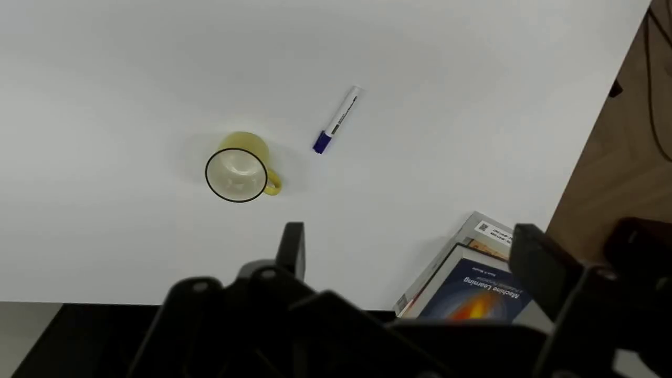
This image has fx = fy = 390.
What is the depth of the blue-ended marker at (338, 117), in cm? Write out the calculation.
Real size ≈ 13.1 cm
Opposite edges: (315, 151), (359, 87)
Size in the image = sqrt((359 - 315)^2 + (151 - 87)^2) = 78 px
Distance = focal length * real size / size in the image = 390 * 13.1 / 78 = 65.5 cm
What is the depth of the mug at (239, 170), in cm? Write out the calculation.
Real size ≈ 11.1 cm
Opposite edges: (226, 136), (251, 200)
Size in the image = sqrt((251 - 226)^2 + (200 - 136)^2) = 69 px
Distance = focal length * real size / size in the image = 390 * 11.1 / 69 = 62.7 cm
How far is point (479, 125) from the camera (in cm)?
68.5
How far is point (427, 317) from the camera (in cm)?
87.2
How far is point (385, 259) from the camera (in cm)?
83.0
